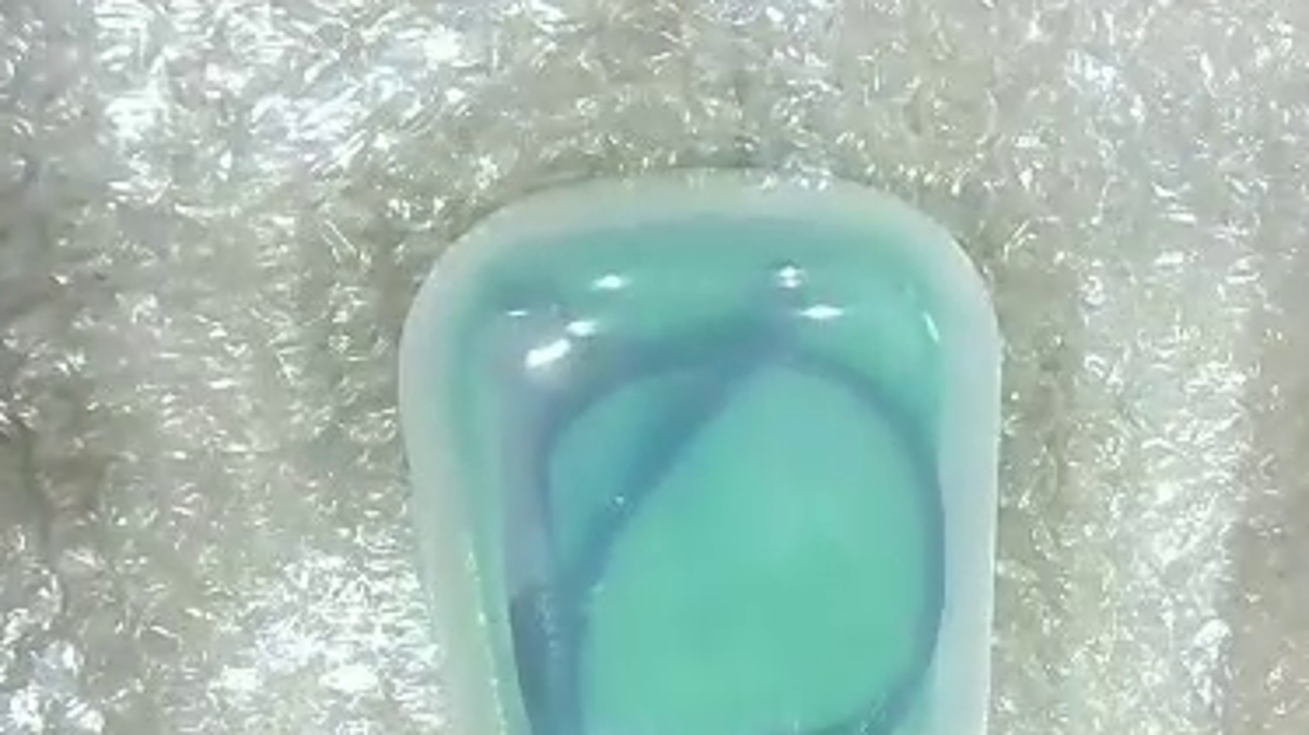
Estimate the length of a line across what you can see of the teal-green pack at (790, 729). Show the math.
Actual size: about 6.9 cm
Endpoints: (456, 729), (985, 729)
Size in pixels = 985 - 456 = 529 px
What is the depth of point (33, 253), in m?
0.14
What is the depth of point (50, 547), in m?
0.15
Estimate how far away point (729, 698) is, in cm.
14.5
